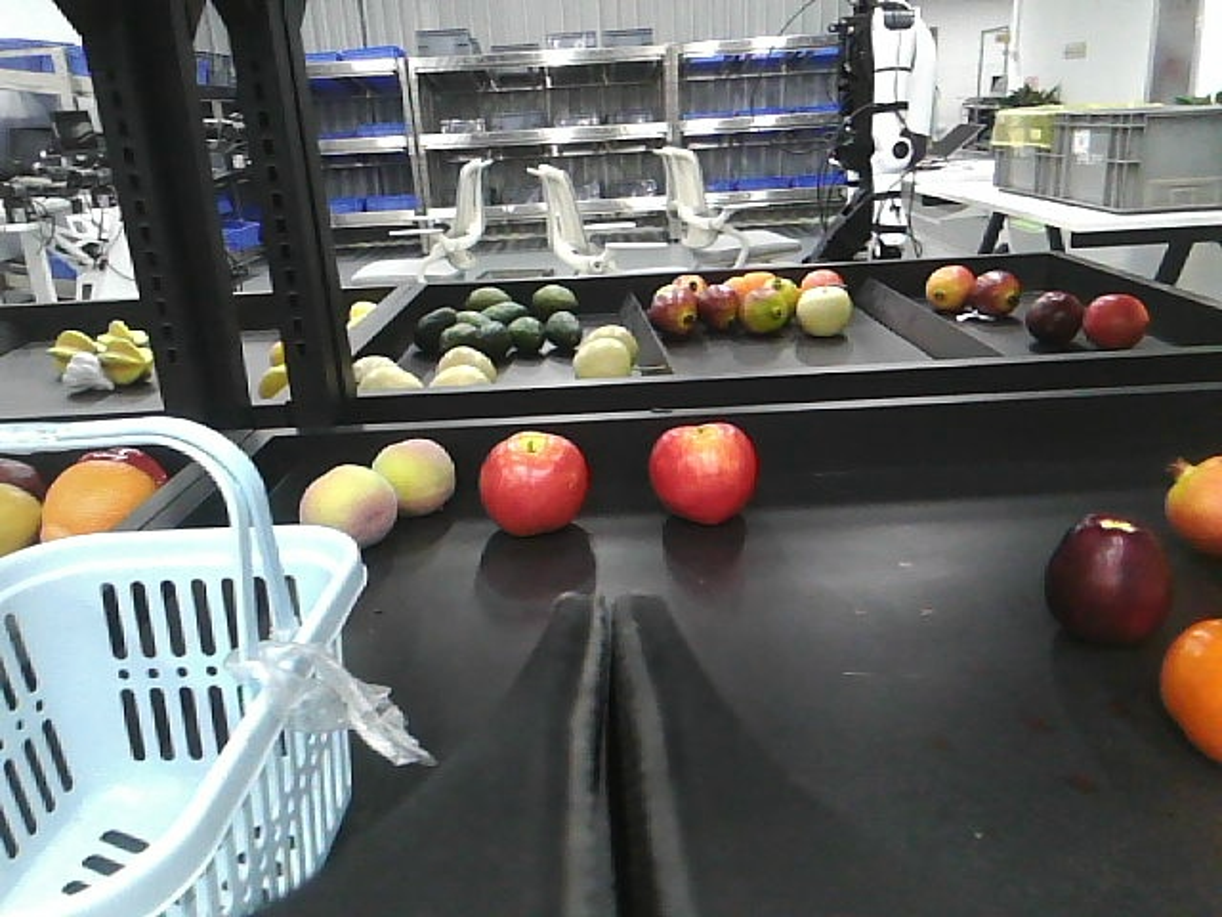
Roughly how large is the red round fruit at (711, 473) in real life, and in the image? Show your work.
Physical span ≈ 9.5 cm
Endpoints: (650, 473), (757, 473)
Apparent span = 757 - 650 = 107 px
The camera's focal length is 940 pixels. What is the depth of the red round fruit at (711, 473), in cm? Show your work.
Distance from the camera = focal length × physical span / apparent span = 940 × 9.5 / 107 = 83.5 cm
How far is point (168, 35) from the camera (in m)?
0.90
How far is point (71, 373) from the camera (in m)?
1.38
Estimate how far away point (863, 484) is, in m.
0.93
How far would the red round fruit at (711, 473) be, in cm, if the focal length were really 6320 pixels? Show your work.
Distance from the camera = focal length × physical span / apparent span = 6320 × 9.5 / 107 = 561.1 cm
